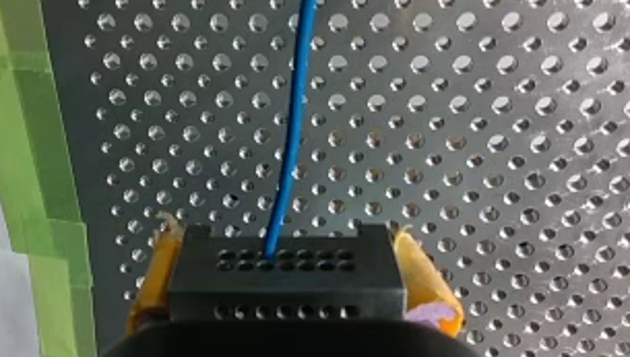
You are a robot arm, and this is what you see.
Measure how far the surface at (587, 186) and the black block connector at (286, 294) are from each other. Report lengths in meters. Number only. 0.261
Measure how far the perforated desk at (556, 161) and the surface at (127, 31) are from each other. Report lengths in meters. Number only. 0.230
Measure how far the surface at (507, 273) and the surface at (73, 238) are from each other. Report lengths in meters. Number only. 0.255
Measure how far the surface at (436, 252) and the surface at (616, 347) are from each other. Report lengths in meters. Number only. 0.115
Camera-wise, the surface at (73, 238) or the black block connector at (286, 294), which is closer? black block connector at (286, 294)
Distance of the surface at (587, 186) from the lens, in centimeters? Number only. 32.5
